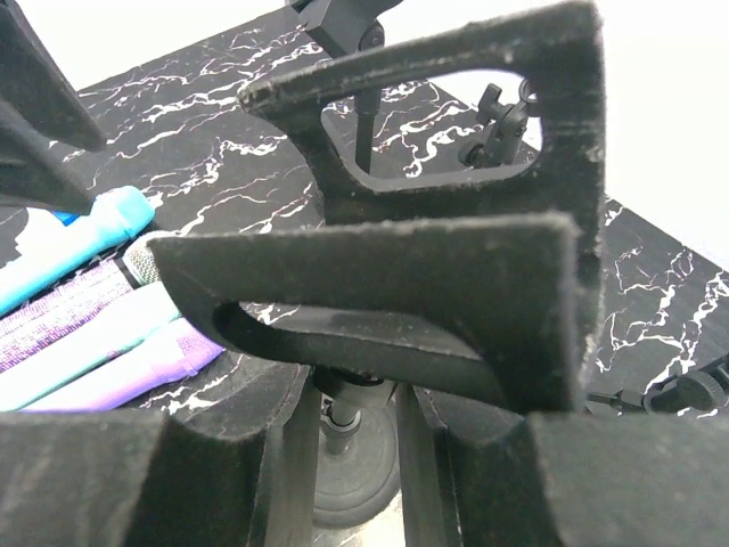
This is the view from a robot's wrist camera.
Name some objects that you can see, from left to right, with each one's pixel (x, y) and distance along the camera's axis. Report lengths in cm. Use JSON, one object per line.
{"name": "purple microphone", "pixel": [27, 331], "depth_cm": 36.6}
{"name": "light blue microphone", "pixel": [117, 215], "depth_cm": 41.9}
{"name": "light blue microphone", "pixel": [130, 319], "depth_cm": 36.7}
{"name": "purple microphone", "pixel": [175, 351], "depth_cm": 35.2}
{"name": "black tripod", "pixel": [506, 124], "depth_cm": 28.5}
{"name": "black tripod", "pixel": [705, 389], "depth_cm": 23.6}

